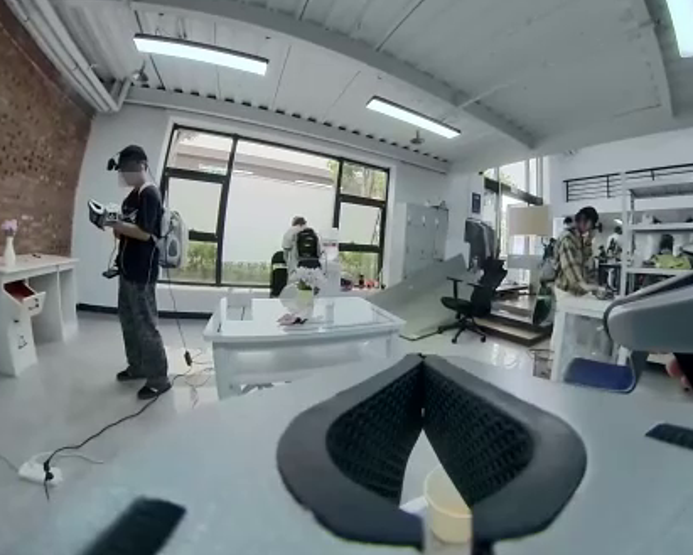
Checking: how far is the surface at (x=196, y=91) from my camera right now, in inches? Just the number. 108.0
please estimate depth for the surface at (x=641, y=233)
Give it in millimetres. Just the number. 1538
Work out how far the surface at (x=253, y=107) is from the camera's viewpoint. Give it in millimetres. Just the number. 3101
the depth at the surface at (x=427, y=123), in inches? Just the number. 92.0
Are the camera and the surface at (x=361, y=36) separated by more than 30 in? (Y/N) Y
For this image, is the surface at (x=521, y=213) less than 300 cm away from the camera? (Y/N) N
